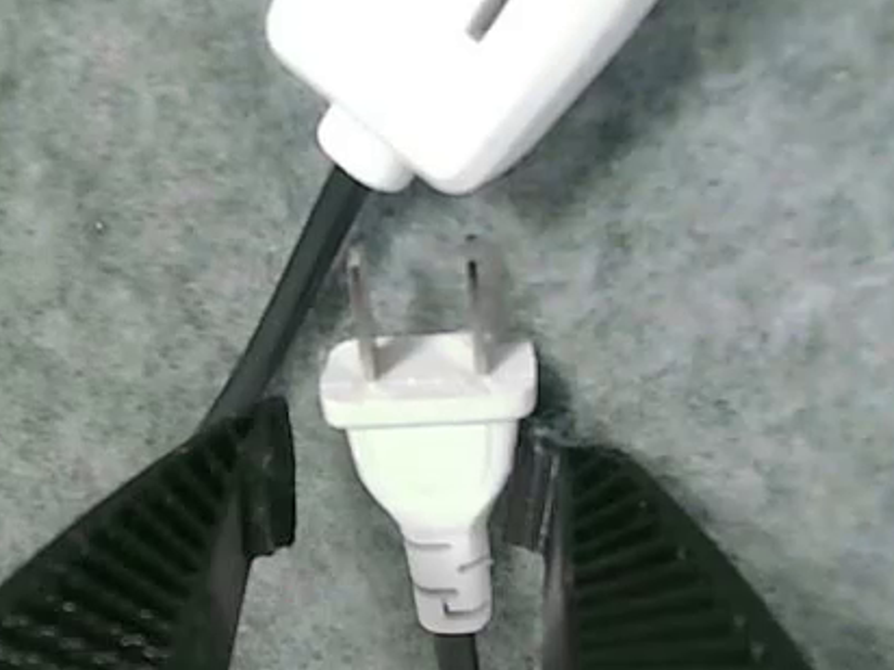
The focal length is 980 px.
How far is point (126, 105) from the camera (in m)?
0.125
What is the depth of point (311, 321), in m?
0.125
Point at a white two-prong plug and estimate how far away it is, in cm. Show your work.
Position in the image: (428, 408)
Edge pixels: (323, 413), (512, 452)
Size in the image = √((512 - 323)² + (452 - 413)²) = 193 px
Actual size ≈ 2.2 cm
Distance = focal length · actual size / size in the image = 980 · 2.2 / 193 = 11.2 cm
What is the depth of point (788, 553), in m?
0.107
